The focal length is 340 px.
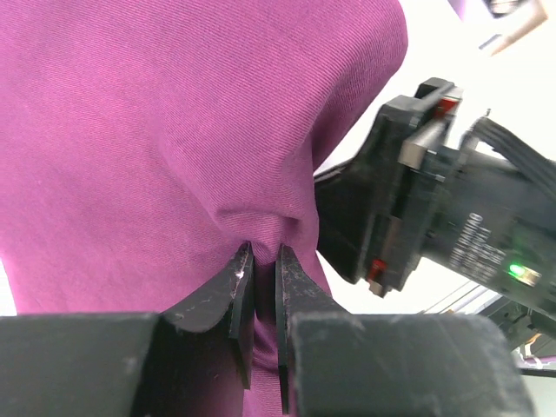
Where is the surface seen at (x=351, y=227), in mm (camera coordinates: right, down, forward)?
(38, 7, 180)

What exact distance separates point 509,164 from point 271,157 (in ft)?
0.324

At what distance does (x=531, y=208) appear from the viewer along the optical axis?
12.6 cm

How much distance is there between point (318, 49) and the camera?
0.300ft

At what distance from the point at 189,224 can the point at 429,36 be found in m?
0.246

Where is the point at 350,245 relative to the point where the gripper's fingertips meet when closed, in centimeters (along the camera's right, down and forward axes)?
(4.4, 0.1, 3.4)

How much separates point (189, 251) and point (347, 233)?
8.7 centimetres

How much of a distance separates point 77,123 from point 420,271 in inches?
12.07

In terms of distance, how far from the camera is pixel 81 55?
0.120 m

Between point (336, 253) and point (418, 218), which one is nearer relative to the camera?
point (418, 218)

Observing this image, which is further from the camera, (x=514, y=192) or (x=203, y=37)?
(x=514, y=192)

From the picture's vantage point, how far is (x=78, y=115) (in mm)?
127

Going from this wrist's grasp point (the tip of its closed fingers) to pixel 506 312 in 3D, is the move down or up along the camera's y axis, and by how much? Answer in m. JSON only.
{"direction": "down", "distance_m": 0.095}

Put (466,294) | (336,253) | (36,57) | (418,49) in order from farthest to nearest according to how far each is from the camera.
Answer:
1. (466,294)
2. (418,49)
3. (336,253)
4. (36,57)

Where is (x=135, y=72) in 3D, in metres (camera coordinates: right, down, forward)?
(-0.050, -0.048, 0.115)

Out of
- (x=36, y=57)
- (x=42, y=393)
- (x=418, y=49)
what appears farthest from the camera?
(x=418, y=49)

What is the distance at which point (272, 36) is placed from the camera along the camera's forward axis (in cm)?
9.4

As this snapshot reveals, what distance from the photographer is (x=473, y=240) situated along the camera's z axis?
139 mm

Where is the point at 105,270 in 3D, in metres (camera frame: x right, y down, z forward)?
(-0.079, 0.026, 0.152)

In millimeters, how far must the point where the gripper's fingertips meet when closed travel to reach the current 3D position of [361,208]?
54

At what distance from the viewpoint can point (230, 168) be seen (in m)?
0.109

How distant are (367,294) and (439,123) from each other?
0.222m

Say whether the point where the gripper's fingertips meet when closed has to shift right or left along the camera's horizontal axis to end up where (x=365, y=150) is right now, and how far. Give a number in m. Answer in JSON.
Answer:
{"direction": "right", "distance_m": 0.045}

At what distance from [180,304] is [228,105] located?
59 millimetres

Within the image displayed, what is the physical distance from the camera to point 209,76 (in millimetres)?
104

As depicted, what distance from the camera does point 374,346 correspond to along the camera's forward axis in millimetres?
32

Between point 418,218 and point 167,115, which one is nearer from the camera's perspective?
point 167,115
